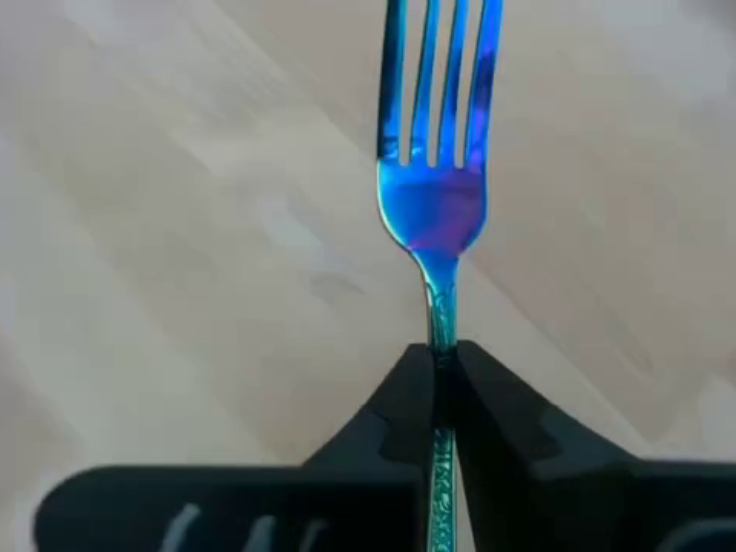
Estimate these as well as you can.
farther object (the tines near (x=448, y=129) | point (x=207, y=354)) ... point (x=207, y=354)
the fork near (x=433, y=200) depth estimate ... 0.105m
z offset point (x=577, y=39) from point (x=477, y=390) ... 0.104m
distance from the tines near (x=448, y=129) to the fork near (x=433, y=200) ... 0.016m
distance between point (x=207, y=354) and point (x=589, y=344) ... 0.127m
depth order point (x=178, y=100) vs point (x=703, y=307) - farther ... point (x=178, y=100)
